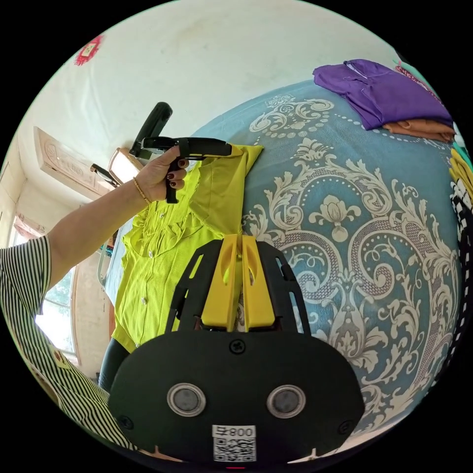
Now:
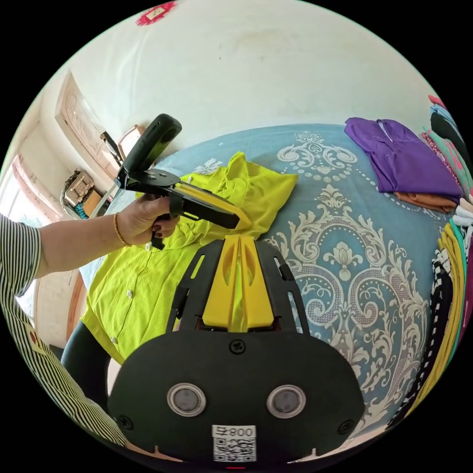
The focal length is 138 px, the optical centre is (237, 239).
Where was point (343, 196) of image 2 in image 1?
[323, 145]
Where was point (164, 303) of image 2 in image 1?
[168, 302]
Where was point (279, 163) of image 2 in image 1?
[251, 135]
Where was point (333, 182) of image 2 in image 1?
[310, 134]
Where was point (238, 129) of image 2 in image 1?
[211, 118]
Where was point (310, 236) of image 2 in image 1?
[290, 198]
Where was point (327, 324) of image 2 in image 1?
[325, 301]
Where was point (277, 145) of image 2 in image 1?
[248, 119]
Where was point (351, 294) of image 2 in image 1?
[351, 258]
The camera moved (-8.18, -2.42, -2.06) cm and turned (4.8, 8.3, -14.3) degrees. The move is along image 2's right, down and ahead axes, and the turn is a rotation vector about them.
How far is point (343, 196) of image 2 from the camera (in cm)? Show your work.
Match in image 1: (323, 145)
Lens distortion: too large to triangulate
Estimated depth ≈ 28.9 cm
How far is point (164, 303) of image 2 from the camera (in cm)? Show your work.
Match in image 1: (168, 302)
Lens distortion: too large to triangulate
Estimated depth ≈ 28.8 cm
